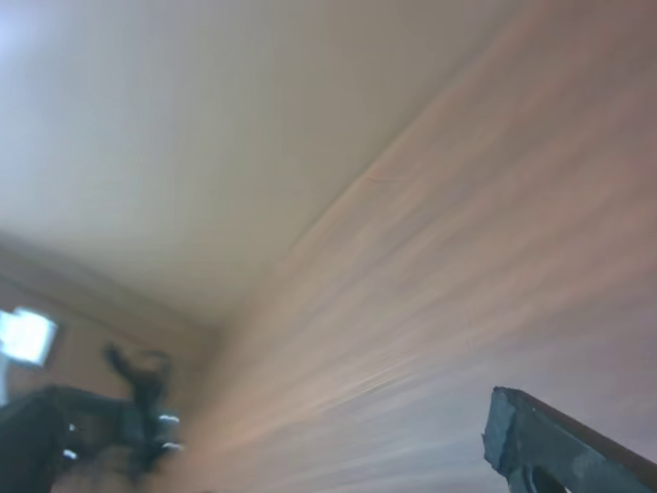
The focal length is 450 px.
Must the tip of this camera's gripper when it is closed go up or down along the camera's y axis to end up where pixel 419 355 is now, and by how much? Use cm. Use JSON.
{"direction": "down", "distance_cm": 5.3}

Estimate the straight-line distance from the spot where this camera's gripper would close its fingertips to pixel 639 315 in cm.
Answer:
21.5

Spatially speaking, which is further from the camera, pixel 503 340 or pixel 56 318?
pixel 56 318

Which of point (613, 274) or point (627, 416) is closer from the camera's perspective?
point (627, 416)

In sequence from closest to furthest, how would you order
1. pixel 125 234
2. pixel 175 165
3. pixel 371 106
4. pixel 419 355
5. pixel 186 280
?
pixel 419 355 < pixel 371 106 < pixel 175 165 < pixel 125 234 < pixel 186 280

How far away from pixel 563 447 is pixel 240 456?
58.0cm

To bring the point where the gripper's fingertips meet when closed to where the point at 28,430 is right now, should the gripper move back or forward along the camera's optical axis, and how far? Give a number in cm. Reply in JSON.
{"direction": "back", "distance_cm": 2.0}

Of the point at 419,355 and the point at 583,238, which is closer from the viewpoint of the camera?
the point at 583,238

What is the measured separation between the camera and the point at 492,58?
0.508 metres

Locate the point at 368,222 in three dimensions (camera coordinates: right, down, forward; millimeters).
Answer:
(50, -31, 586)

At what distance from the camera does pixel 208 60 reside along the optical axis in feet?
1.994

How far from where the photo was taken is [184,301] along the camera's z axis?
1.079 metres

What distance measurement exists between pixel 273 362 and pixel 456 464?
1.311 ft

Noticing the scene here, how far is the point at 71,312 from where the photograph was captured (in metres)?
1.000

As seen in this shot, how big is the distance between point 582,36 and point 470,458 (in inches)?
13.57

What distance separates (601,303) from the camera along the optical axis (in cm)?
25.5

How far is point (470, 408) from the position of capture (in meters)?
0.296

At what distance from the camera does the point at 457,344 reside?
0.335 metres

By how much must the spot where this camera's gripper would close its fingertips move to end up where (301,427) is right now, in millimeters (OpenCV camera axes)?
(-20, 160, 381)

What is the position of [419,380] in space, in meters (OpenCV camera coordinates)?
(0.069, 0.103, 0.351)

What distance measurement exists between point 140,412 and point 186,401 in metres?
0.699

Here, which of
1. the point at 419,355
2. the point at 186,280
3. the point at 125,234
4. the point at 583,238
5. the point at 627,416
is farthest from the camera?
the point at 186,280

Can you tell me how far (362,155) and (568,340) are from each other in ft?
1.601

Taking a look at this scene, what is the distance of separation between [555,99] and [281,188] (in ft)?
1.565

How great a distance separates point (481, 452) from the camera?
0.894 ft

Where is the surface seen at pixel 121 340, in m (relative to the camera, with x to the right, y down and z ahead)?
(-0.503, 0.228, 1.029)

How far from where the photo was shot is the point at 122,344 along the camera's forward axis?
3.365ft
